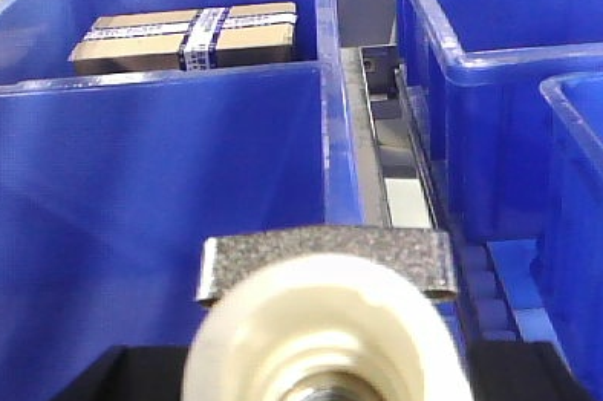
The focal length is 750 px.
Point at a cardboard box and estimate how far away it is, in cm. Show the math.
Pixel: (239, 34)
Opposite edges: (73, 49), (293, 31)
Span in the image = √((293 − 73)² + (49 − 31)²) = 221 px
Physical span ≈ 23.8 cm
Distance = focal length × physical span / span in the image = 750 × 23.8 / 221 = 80.8 cm
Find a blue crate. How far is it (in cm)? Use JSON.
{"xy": [484, 29], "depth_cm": 92.0}
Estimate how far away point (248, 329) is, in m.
0.101
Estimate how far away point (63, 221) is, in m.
0.578
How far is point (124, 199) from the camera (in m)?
0.570
